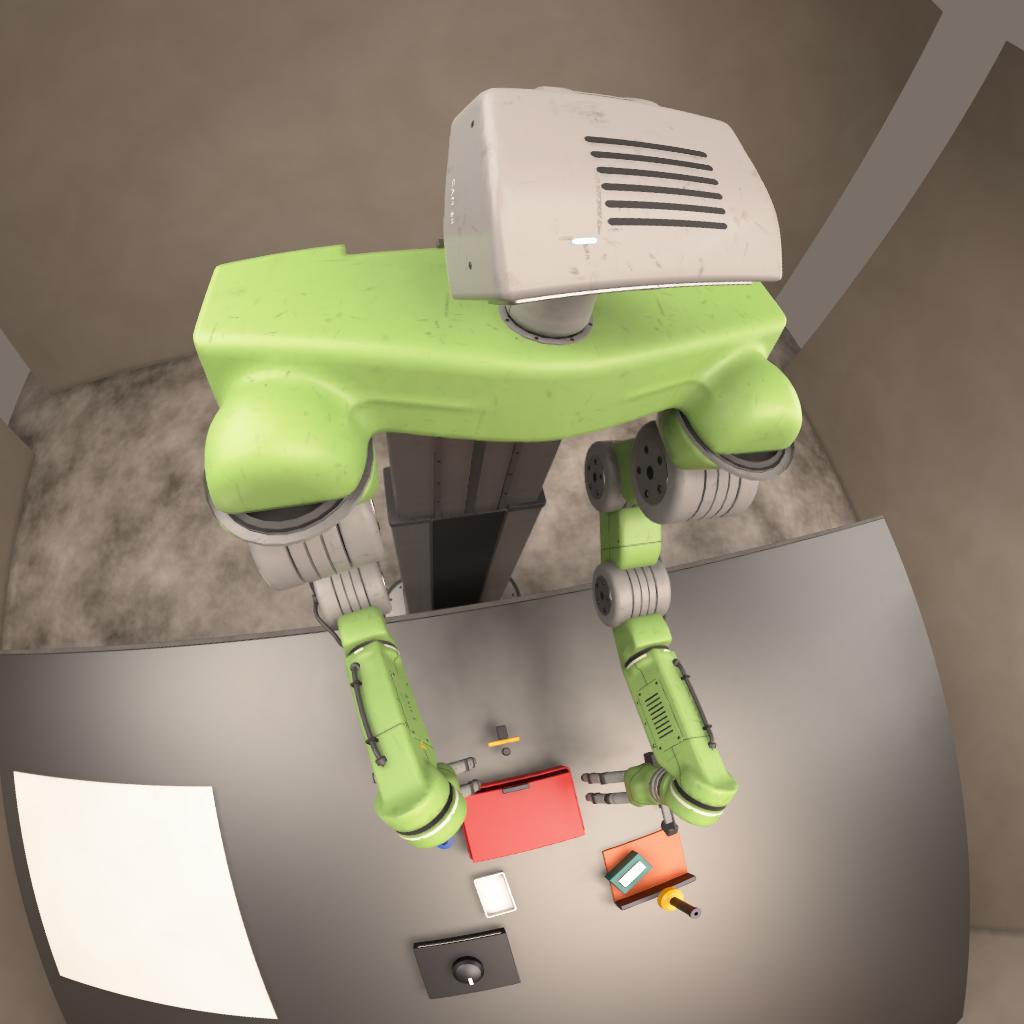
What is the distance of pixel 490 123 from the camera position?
0.480 feet

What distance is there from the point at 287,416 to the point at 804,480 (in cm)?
272.1

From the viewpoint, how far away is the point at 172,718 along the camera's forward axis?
749 millimetres

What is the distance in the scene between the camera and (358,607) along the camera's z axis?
1.912 feet

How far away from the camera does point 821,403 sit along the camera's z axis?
2.42 metres

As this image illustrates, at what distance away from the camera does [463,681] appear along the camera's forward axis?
898mm

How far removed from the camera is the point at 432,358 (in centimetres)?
28.9

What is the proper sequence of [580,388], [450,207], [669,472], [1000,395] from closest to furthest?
[450,207]
[580,388]
[669,472]
[1000,395]

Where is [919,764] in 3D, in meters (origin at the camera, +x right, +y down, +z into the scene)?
(1.215, 0.753, 0.908)

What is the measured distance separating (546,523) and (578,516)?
14.6 centimetres

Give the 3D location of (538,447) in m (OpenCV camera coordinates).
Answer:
(0.038, -0.093, 0.681)

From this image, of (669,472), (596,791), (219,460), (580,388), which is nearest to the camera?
(219,460)

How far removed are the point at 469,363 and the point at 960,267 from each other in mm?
2550

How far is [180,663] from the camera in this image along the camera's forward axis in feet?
2.64

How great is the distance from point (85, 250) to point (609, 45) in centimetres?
237.3

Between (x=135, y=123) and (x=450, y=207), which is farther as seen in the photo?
(x=135, y=123)

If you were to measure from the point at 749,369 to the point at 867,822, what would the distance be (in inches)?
50.87

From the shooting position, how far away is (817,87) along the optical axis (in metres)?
1.27

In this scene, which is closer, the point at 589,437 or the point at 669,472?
the point at 669,472

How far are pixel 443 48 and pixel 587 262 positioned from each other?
1843 millimetres

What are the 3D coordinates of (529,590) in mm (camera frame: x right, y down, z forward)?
(68, 303, 1823)

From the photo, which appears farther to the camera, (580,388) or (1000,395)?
(1000,395)

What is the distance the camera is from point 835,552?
3.875ft
